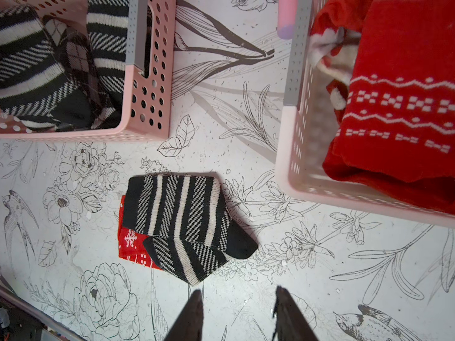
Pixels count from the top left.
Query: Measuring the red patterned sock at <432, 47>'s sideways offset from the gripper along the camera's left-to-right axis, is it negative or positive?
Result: positive
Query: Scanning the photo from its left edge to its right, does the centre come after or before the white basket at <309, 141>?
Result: before
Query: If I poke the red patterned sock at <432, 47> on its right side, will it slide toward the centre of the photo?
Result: yes
